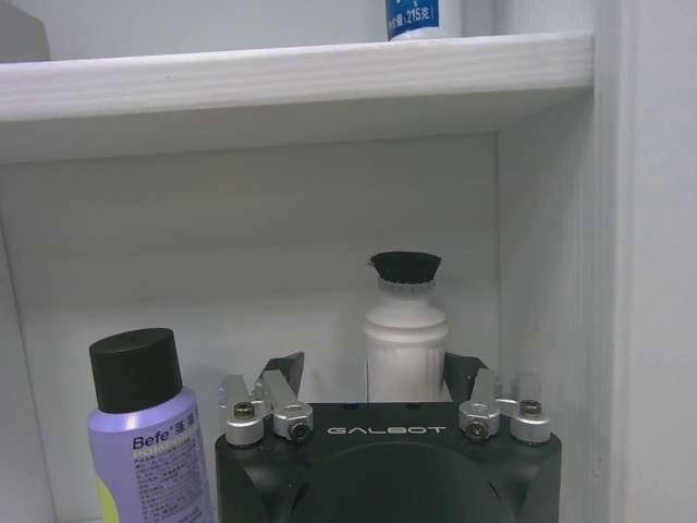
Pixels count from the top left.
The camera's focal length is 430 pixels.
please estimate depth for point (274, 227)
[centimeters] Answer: 22.3
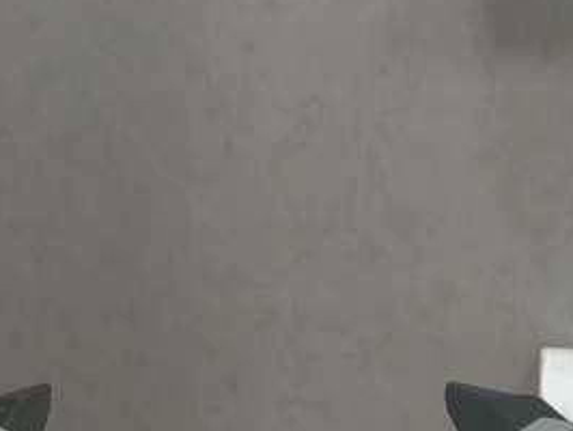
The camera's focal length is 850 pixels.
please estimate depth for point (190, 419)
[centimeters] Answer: 5.7
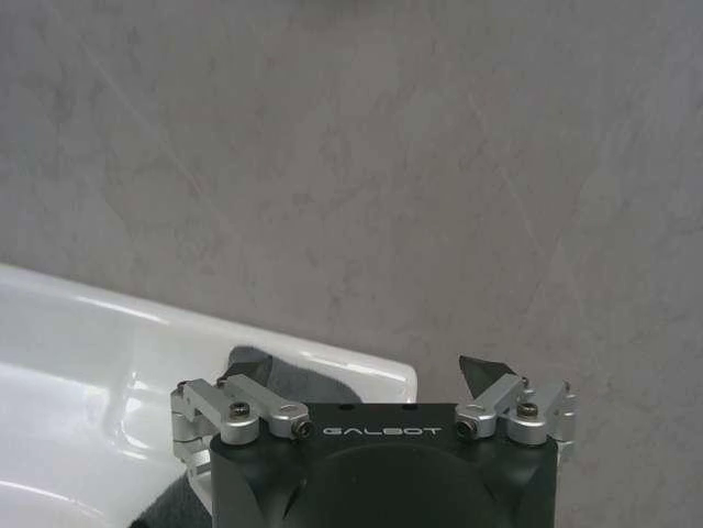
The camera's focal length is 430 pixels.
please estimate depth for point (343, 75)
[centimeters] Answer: 29.7
